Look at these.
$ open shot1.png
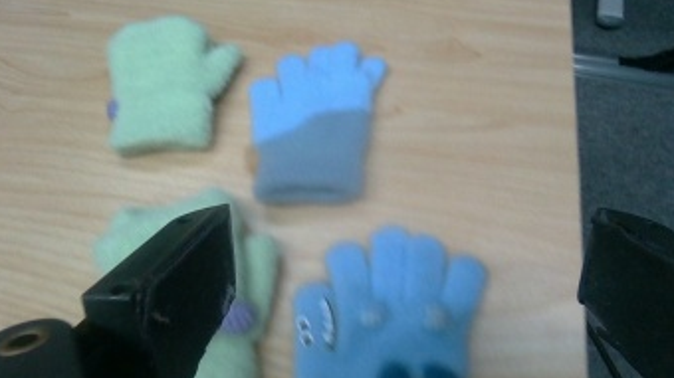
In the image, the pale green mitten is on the left.
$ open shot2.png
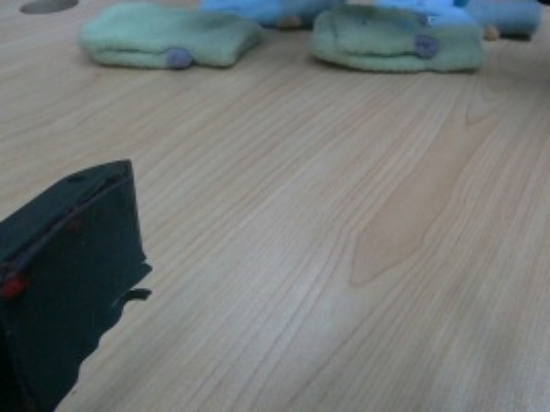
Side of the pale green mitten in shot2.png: right.
